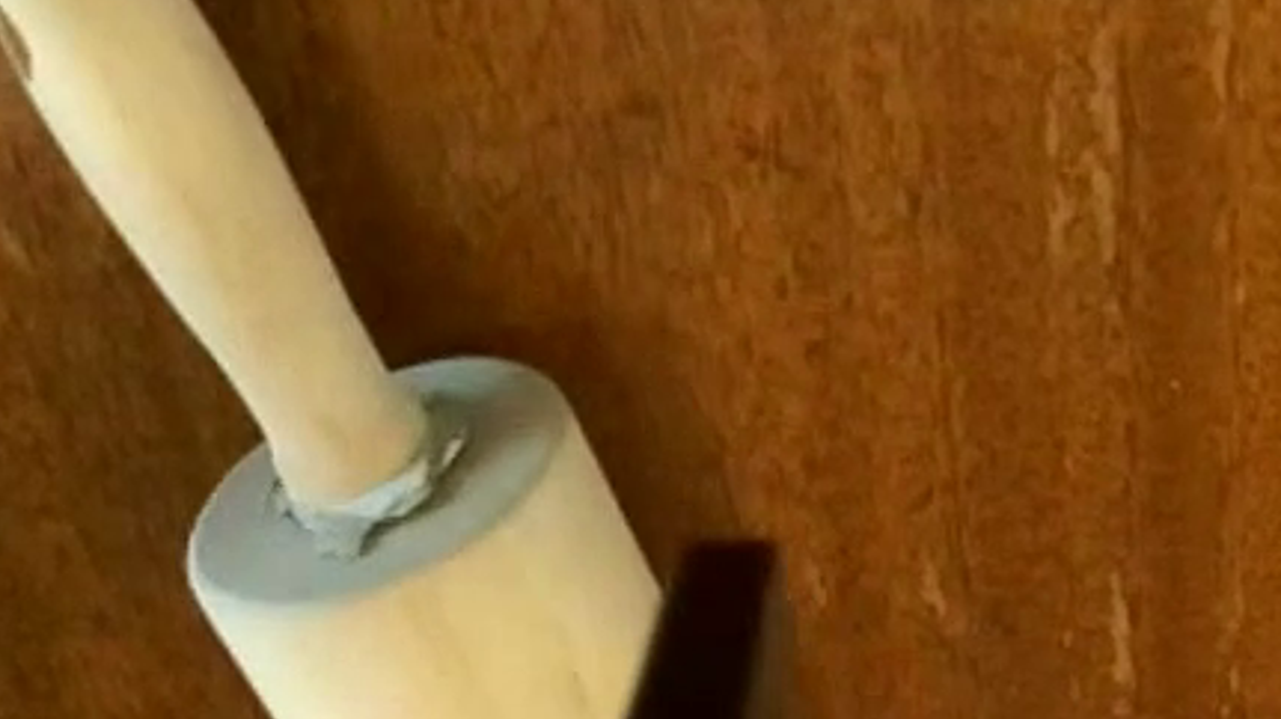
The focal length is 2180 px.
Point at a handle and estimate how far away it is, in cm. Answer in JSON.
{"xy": [117, 54], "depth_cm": 27.0}
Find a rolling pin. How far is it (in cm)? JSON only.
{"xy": [420, 574], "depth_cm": 29.8}
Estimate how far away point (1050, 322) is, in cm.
34.7
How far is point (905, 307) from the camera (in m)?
0.34
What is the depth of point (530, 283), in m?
0.33
